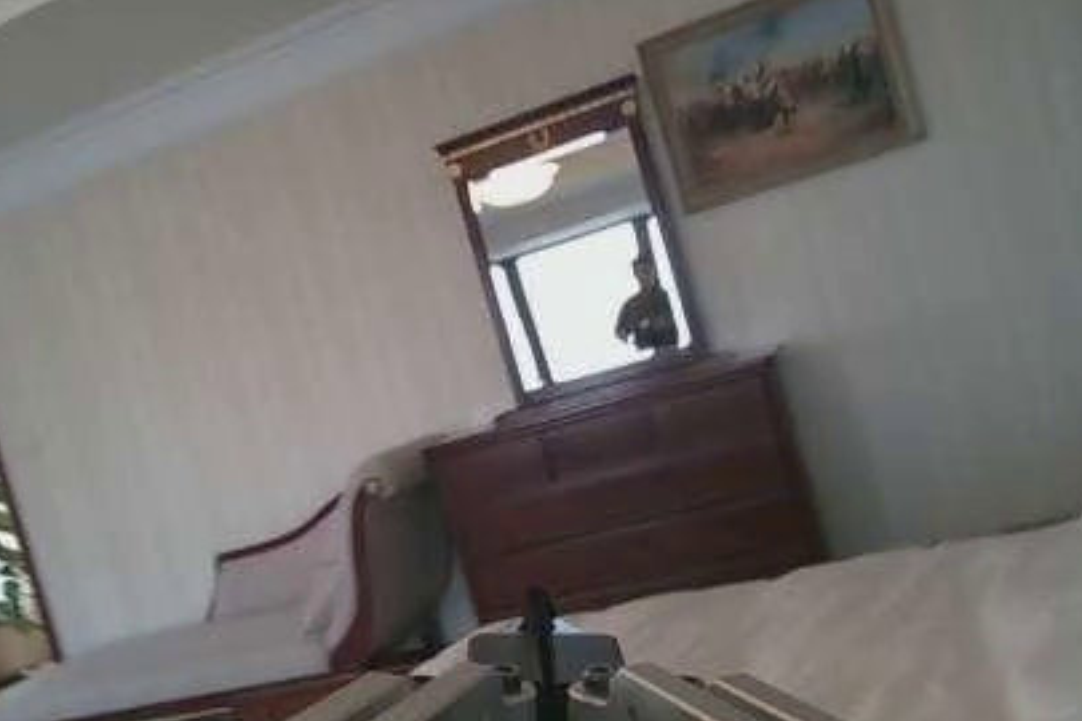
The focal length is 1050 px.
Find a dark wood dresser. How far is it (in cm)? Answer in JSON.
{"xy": [663, 482], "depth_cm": 325.5}
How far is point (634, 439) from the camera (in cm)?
326.7
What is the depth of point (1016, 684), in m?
1.052
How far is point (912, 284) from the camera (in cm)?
341.5
